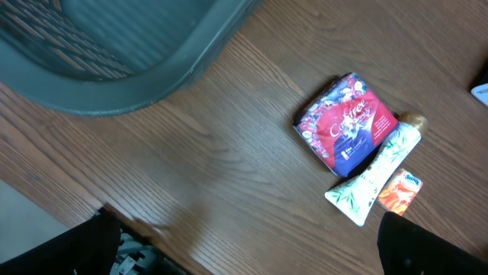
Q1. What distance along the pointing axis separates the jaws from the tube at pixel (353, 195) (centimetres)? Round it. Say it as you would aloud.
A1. twenty-five centimetres

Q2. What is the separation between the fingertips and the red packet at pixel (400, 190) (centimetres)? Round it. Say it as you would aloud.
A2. forty-three centimetres

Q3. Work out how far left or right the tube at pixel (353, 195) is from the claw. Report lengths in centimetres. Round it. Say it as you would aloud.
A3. eighteen centimetres to the right

